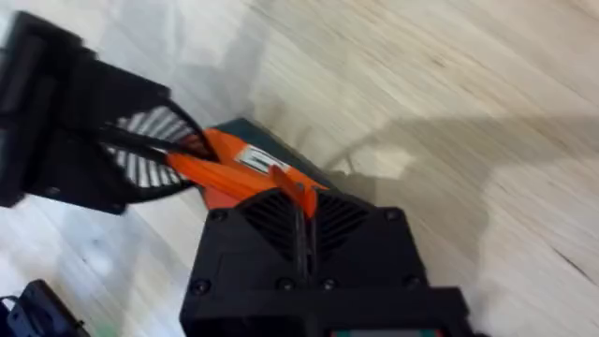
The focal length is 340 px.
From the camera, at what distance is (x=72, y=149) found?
19.2cm

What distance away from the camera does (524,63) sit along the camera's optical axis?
245 mm

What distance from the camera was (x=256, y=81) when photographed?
12.07 inches

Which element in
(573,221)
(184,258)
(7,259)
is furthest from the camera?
(7,259)

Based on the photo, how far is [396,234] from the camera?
0.135 m

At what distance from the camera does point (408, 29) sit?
268 mm

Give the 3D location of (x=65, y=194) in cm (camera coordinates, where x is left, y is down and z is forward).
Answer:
(13.8, 1.8, 19.8)

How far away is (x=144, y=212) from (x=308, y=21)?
0.244 metres

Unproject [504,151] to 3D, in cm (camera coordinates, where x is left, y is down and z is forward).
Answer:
(-14.7, -0.9, 25.1)

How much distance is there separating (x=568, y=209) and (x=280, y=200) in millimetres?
211

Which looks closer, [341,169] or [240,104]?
[341,169]

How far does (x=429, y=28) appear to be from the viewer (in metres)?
0.263

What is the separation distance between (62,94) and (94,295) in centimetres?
27.8

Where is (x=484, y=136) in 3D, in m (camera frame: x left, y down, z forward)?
(-0.134, -0.020, 0.254)

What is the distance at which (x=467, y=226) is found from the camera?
0.851 feet

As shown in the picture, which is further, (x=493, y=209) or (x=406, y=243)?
(x=493, y=209)

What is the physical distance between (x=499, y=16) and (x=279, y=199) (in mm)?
215

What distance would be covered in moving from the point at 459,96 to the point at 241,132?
174 mm

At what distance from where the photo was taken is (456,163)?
0.260 meters

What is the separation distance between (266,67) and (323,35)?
0.187 ft

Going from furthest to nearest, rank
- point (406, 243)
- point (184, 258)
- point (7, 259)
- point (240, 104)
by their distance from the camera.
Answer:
point (7, 259), point (184, 258), point (240, 104), point (406, 243)

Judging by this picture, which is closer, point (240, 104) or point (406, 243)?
point (406, 243)

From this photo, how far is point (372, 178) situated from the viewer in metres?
0.279
